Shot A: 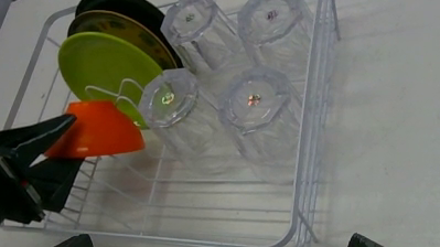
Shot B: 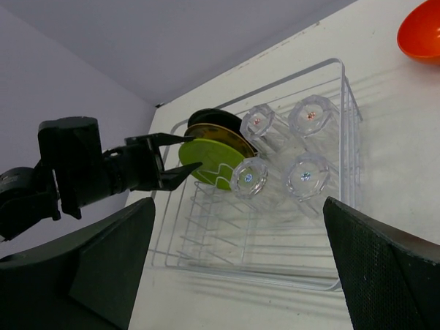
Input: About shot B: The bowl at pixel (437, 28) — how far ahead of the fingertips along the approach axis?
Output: Approx. 13.1 inches.
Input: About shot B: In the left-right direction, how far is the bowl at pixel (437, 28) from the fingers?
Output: 11.5 inches to the right.
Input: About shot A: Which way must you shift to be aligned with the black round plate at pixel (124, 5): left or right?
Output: Left.
